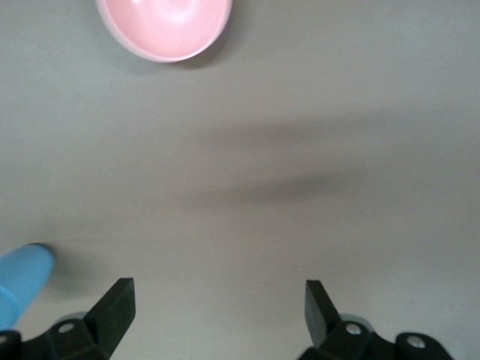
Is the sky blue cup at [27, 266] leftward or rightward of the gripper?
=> Left
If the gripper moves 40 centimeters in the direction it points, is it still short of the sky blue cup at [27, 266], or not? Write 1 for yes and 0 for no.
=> 0
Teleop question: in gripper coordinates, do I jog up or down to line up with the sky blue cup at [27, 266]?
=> Down
